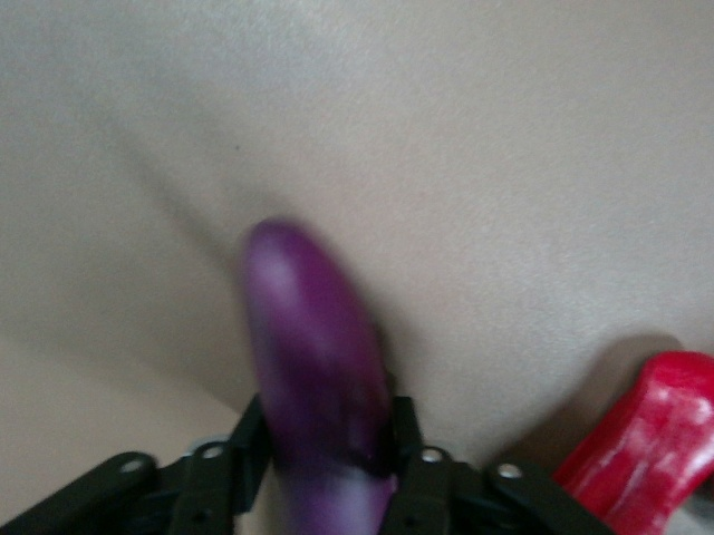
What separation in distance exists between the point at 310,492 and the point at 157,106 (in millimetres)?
134

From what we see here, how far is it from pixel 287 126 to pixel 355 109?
0.023 meters

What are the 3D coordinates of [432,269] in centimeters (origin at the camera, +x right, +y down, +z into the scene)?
(2.5, -0.1, 15.0)

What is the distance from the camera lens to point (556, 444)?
160mm

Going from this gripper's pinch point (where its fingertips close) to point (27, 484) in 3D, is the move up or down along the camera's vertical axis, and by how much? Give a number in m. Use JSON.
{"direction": "down", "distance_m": 0.022}

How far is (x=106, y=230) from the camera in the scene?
0.497ft

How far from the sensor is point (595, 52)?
13.5 centimetres

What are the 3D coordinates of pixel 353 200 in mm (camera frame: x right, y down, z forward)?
(-3, -24, 146)

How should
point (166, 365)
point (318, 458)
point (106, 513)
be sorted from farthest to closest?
point (166, 365) > point (318, 458) > point (106, 513)

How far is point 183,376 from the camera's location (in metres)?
0.160

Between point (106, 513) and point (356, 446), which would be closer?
point (106, 513)

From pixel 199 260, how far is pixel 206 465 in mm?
71

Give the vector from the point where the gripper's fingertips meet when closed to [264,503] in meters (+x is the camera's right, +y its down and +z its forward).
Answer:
(-0.027, 0.029, 0.005)

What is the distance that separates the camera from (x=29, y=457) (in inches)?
6.66

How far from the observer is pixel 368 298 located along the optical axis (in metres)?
0.152

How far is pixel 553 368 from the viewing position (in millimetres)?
155

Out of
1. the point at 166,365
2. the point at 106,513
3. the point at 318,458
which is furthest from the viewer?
the point at 166,365

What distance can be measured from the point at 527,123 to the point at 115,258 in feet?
0.488

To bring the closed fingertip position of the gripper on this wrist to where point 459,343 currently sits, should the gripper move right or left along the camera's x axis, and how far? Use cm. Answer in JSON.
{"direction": "right", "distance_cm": 4.5}

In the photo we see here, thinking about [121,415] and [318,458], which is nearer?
[318,458]

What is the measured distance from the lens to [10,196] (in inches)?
5.93

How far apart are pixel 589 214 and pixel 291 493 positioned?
5.25 inches

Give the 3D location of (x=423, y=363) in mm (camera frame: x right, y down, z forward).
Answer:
(23, 33, 156)

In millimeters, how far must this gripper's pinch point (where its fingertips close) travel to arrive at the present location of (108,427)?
87

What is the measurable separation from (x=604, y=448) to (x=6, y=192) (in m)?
0.226

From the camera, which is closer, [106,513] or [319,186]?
[106,513]

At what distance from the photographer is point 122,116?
0.144 m
